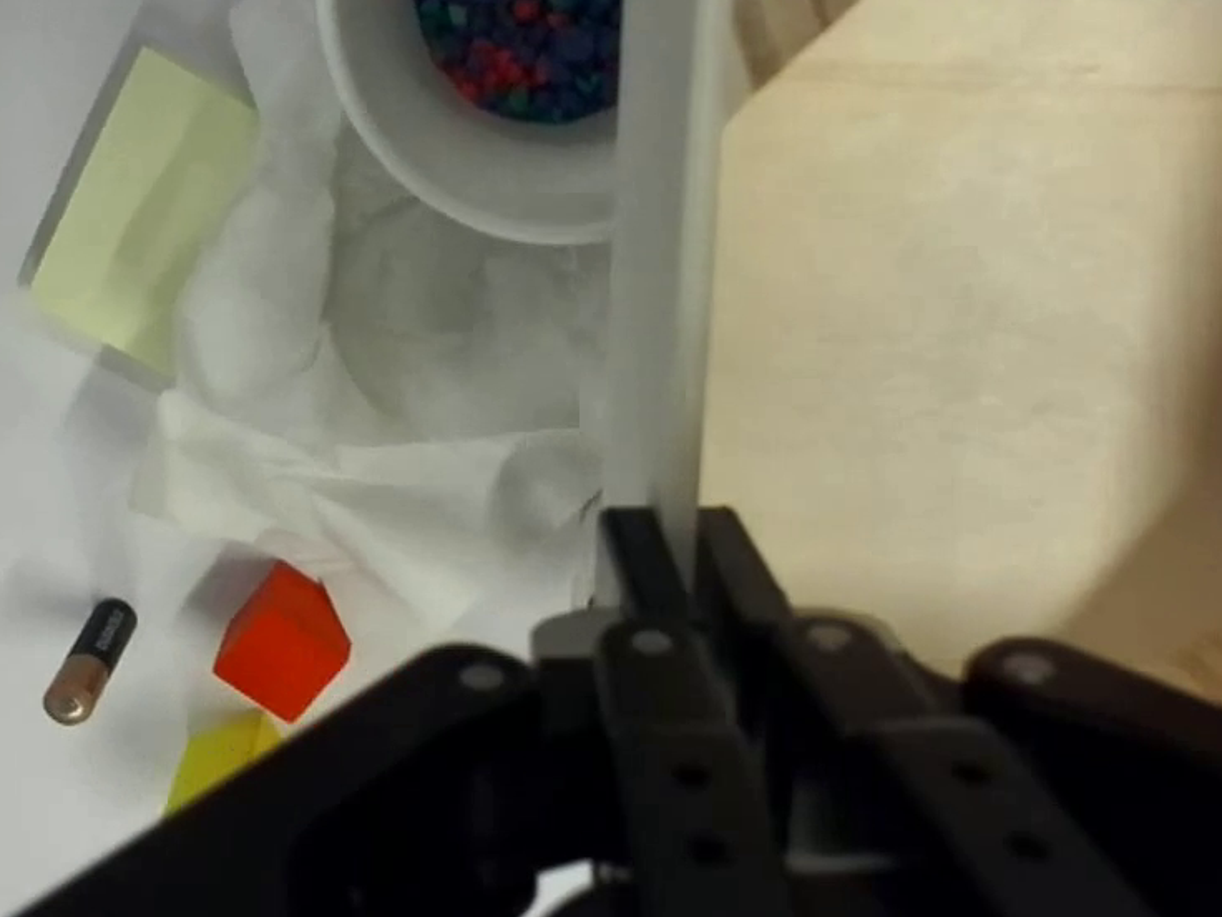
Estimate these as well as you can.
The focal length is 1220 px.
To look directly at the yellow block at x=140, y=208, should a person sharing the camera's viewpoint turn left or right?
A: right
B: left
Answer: B
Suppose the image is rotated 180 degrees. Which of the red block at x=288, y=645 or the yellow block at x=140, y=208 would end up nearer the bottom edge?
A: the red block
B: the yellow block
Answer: B
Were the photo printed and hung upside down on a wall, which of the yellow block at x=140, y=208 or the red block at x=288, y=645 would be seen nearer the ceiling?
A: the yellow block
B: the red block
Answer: B
